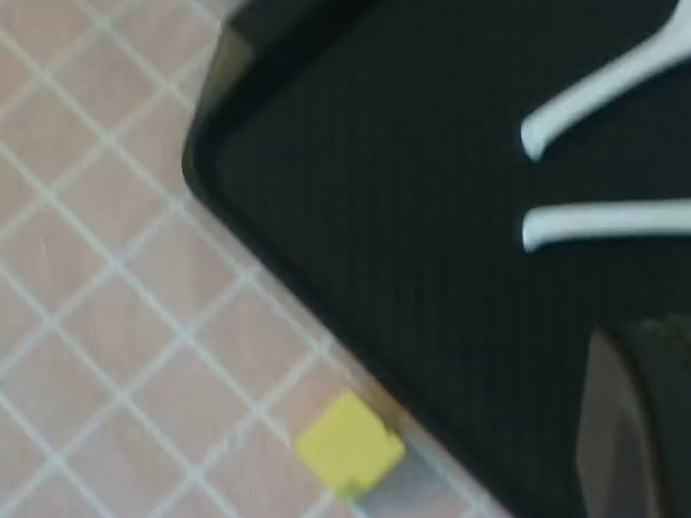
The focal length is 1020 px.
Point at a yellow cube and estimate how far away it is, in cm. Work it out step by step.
Pixel: (349, 443)
Endpoints: (317, 415), (381, 479)
Size in the image = sqrt((381 - 317)^2 + (479 - 415)^2) = 91 px
Real size: about 3.6 cm
Distance from the camera = focal length * real size / size in the image = 1020 * 3.6 / 91 = 40.4 cm
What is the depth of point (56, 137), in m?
0.495
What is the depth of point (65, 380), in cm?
46.5
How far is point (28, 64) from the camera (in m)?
0.504
